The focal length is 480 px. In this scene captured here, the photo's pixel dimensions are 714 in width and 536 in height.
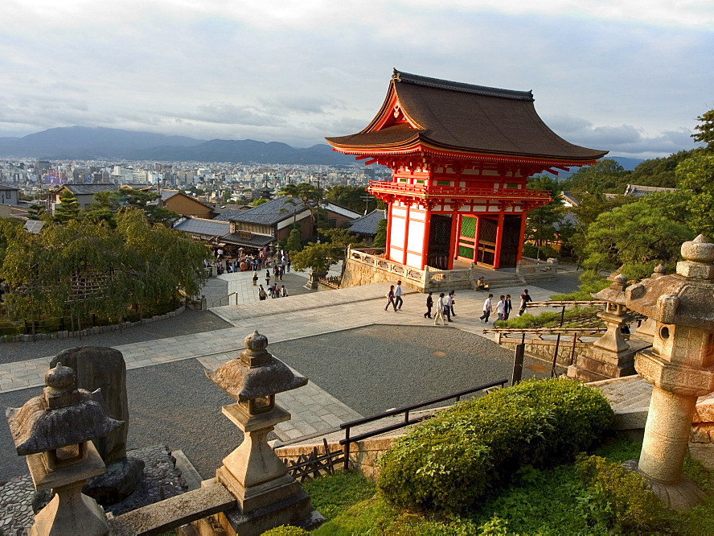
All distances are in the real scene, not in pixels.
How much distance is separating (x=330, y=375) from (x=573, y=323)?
6867 mm

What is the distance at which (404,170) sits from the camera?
2356cm

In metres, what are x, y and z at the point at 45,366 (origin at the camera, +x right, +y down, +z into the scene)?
(-7.98, 2.52, 12.13)

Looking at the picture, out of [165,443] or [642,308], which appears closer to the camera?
[642,308]

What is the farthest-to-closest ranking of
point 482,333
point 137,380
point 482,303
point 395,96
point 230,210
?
point 230,210 > point 395,96 > point 482,303 > point 482,333 > point 137,380

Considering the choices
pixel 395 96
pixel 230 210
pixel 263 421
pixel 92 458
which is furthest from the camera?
pixel 230 210

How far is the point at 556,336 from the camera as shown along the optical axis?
1302 centimetres

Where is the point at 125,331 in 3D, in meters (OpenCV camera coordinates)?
(-7.32, 2.02, 15.07)

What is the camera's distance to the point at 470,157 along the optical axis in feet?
68.1

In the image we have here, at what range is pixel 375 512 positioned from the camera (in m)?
5.10

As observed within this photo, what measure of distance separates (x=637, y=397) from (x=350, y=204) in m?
60.8

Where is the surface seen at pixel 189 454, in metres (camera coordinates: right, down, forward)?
(-2.92, 3.24, 8.33)

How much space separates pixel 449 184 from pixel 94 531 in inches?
809

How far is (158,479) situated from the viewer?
683 cm

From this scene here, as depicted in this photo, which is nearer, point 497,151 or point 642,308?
point 642,308

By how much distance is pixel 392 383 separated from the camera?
37.6 ft

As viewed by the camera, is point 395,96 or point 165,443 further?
point 395,96

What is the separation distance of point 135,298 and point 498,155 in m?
15.7

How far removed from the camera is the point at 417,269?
2273cm

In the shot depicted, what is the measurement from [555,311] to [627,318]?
6.49 m

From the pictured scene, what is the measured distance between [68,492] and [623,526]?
15.8 feet

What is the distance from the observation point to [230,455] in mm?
5559

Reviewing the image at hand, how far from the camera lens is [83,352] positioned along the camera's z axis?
601cm
